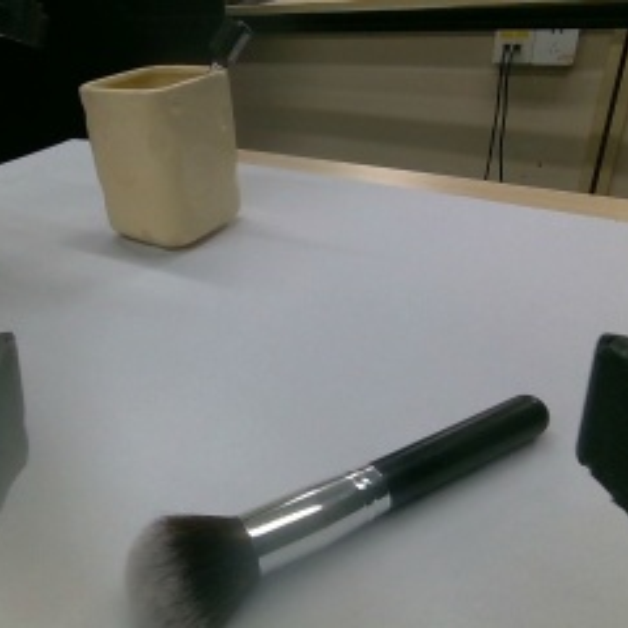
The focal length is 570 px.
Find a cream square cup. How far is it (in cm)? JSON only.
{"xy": [158, 108], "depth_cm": 34.3}
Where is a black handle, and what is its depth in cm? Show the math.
Location: (469, 443)
Edges: (453, 425), (474, 467)
Span in the image = √((474 − 453)² + (467 − 425)²) = 47 px
Physical span ≈ 1.6 cm
Distance from the camera = focal length × physical span ÷ span in the image = 570 × 1.6 ÷ 47 = 19.4 cm
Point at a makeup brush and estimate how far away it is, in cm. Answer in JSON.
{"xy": [200, 556], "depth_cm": 16.3}
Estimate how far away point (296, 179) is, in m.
0.504
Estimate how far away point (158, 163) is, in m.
0.360
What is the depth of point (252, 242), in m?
0.399
